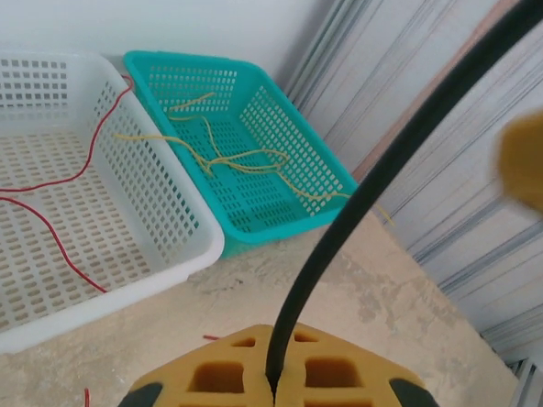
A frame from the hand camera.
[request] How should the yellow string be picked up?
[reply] Pinch it gently and lift slowly.
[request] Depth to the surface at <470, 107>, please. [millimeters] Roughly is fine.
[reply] I'd say 630 mm.
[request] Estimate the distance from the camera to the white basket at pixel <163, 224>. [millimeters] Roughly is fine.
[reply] It's 422 mm away.
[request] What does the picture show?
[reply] A yellow gripper holds a black cable over a surface with two plastic baskets that have red and yellow strings in and across them.
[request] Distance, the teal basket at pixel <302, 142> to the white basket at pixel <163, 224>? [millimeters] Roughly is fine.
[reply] Looks like 291 mm.
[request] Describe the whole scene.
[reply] A white basket and a teal basket sit side by side on a mottled beige surface, with red strings in the white one and yellow string mostly in the teal one. A black cable rises from between the yellow gripper's fingers in the foreground. Pale ridged panels are visible on the right, and a few short red pieces lie near the gripper.
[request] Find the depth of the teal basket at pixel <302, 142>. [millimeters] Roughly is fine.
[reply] Roughly 611 mm.
